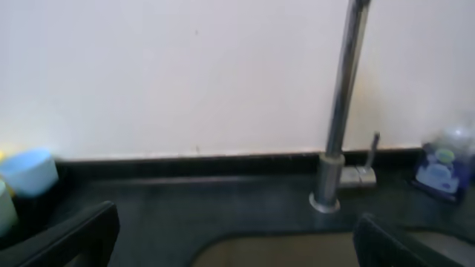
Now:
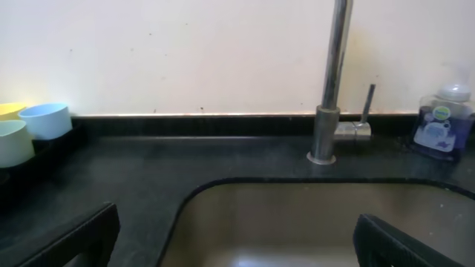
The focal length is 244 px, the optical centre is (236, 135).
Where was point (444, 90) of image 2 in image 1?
[448, 133]
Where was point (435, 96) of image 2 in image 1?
[438, 138]
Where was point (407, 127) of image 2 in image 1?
[407, 160]
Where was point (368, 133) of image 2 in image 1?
[373, 180]
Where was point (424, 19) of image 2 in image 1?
[425, 58]
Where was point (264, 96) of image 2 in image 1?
[263, 135]
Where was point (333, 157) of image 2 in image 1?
[337, 202]
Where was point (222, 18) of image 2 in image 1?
[217, 59]
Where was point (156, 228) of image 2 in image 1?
out of view
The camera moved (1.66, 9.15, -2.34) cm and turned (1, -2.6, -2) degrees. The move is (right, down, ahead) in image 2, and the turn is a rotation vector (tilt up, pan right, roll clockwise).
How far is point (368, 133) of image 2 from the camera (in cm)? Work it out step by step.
Same point in image 1: (373, 180)
Lens distortion: small
With the camera's turn undone = (373, 180) rotated by (-1, 2.6, 2) degrees = (387, 191)
Disparity in y = 191 - 133 = 58 px
Pixels from centre = 191 - 135 = 56 px
Depth = (focal length · move down - pixels from centre · move ahead) / disparity = (244 · 9.15 - 56 · (-2.34)) / 58 = (2232.6 - (-131.04)) / 58 = 2363.64 / 58 = 40.8 cm
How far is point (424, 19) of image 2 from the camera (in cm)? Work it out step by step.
Same point in image 1: (425, 58)
Lens distortion: small
With the camera's turn undone = (425, 58) rotated by (-1, 2.6, 2) degrees = (445, 67)
Disparity in y = 67 - 19 = 48 px
Pixels from centre = 67 - 135 = -68 px
Depth = (focal length · move down - pixels from centre · move ahead) / disparity = (244 · 9.15 - (-68) · (-2.34)) / 48 = (2232.6 - 159.12) / 48 = 2073.48 / 48 = 43.2 cm
